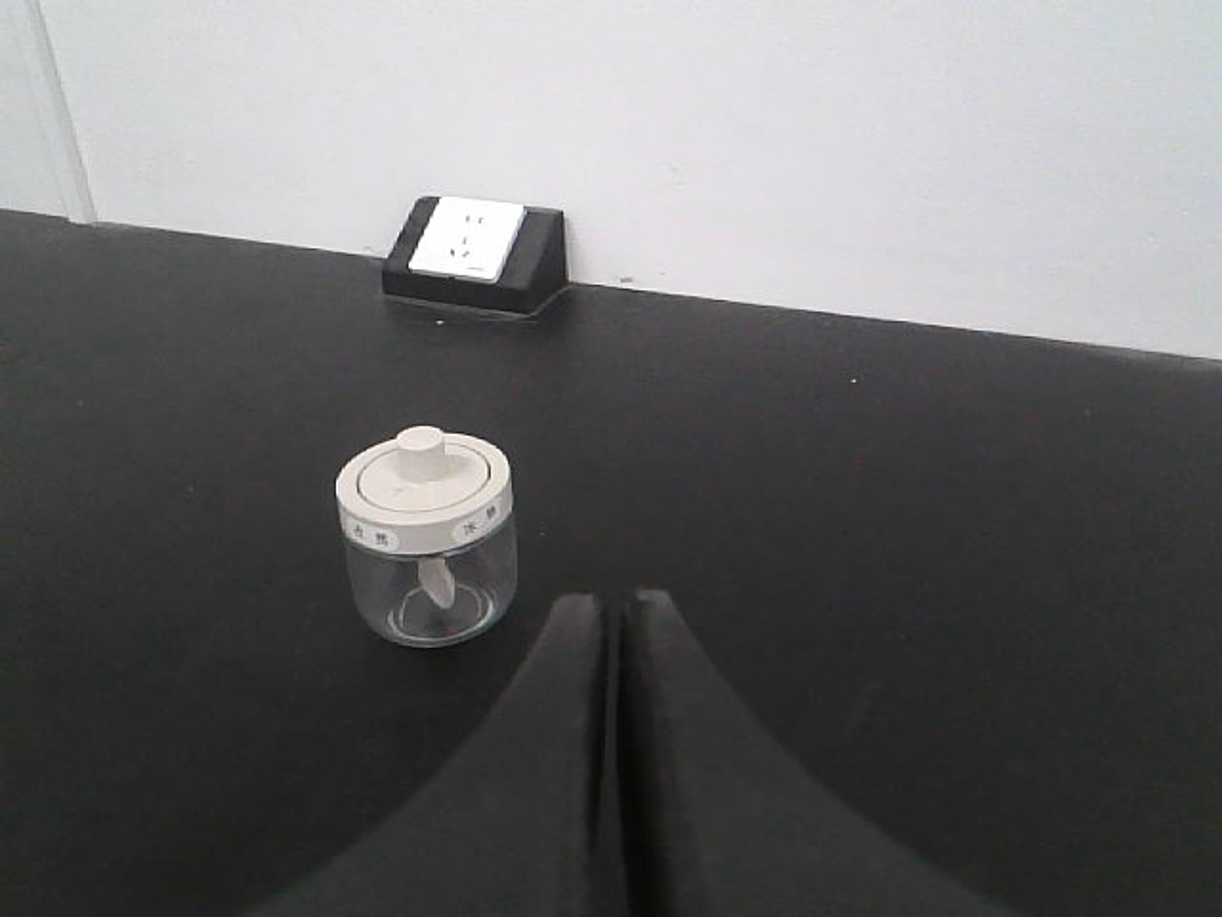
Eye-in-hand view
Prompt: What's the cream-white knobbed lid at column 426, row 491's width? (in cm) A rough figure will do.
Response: about 8 cm

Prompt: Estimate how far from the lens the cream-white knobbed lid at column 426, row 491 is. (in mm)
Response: about 424 mm

